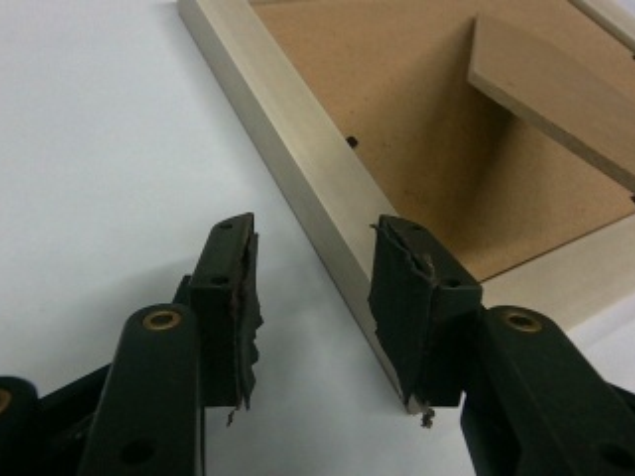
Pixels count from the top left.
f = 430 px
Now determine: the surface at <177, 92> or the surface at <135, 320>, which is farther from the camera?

the surface at <177, 92>

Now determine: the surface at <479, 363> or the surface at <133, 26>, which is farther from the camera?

the surface at <133, 26>

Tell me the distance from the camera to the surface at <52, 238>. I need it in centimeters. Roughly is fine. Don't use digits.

thirteen centimetres

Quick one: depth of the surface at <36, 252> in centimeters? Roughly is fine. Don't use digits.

twelve centimetres

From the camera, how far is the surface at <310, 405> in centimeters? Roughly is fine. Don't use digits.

twelve centimetres

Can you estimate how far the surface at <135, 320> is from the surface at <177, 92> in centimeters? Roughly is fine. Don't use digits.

thirteen centimetres

